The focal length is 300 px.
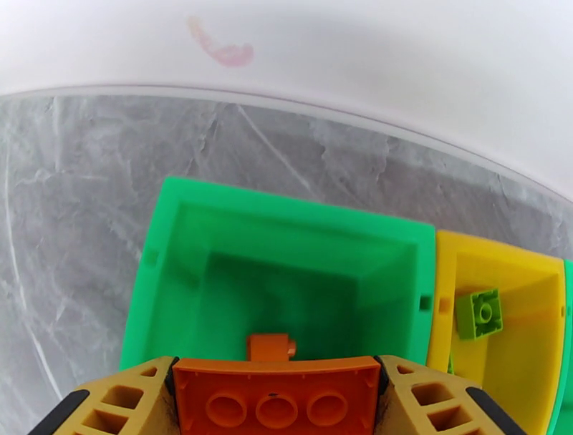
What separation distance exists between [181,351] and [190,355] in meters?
0.015

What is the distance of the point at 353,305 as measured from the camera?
0.180m

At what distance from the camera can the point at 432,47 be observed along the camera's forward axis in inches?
6.47

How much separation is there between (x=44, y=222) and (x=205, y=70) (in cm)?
18.8

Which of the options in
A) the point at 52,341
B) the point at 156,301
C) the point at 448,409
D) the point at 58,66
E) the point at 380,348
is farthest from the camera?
the point at 58,66

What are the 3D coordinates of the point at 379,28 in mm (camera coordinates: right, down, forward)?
(72, -139, 165)

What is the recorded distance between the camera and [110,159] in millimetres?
205

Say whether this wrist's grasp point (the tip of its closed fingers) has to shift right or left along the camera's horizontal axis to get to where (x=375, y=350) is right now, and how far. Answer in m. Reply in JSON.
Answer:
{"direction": "right", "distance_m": 0.046}

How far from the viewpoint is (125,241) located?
186 millimetres

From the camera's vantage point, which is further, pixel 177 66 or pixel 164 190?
pixel 177 66

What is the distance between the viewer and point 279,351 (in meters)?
0.139

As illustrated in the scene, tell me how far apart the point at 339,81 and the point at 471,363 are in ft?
0.813

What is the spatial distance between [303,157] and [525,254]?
0.544 ft

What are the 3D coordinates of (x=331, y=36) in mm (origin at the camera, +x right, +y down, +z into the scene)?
(40, -139, 181)

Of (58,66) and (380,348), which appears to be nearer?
(380,348)

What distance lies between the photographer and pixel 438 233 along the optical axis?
0.390 ft

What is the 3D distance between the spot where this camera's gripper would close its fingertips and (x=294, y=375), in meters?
0.022

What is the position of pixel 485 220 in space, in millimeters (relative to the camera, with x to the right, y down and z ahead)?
(182, -5, 212)

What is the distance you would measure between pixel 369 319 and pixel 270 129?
152 mm

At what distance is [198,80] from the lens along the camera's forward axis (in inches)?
9.37

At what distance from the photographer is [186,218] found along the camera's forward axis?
0.124 metres

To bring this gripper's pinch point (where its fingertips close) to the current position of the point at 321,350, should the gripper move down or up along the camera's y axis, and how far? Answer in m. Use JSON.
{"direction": "down", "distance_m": 0.028}

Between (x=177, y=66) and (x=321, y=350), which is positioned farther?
(x=177, y=66)

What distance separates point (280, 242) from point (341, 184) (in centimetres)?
9.0

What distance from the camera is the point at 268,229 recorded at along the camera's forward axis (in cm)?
12.7

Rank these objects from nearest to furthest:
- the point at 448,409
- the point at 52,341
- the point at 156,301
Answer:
the point at 448,409 → the point at 156,301 → the point at 52,341

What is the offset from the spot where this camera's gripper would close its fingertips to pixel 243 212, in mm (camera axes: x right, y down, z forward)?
(-16, -54, 26)
